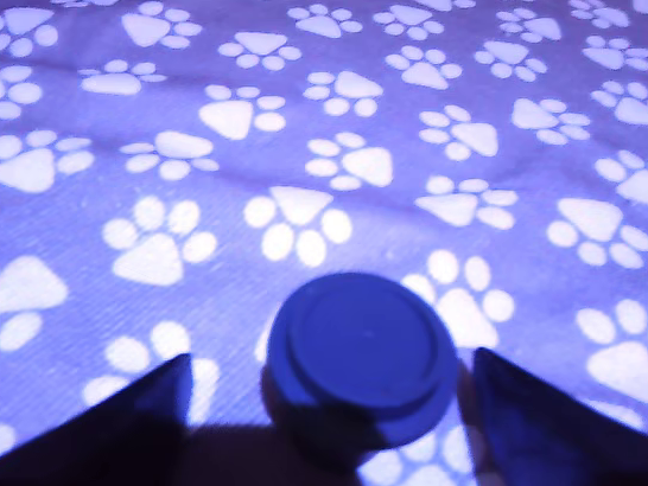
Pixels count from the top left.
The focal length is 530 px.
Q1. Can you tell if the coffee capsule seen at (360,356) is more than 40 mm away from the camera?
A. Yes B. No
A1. A

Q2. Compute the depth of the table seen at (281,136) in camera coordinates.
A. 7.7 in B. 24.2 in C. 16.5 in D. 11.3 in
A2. A

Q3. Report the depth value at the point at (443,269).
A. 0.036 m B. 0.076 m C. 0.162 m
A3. C

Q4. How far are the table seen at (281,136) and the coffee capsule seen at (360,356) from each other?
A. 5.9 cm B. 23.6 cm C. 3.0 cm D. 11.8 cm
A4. D

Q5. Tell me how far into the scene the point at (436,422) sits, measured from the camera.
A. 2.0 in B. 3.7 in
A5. B

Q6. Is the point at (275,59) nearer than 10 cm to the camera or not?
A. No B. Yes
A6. A

